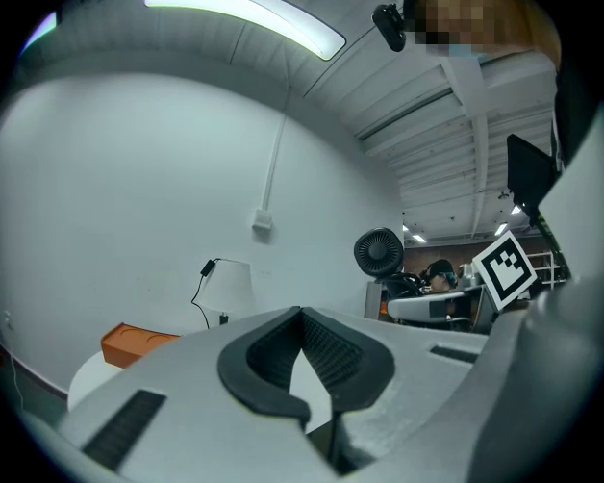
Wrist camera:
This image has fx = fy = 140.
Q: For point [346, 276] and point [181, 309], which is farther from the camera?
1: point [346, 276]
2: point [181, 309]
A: 1
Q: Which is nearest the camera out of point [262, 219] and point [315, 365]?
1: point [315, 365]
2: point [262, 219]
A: 1
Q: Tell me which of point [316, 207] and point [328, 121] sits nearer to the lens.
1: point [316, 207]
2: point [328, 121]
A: 1
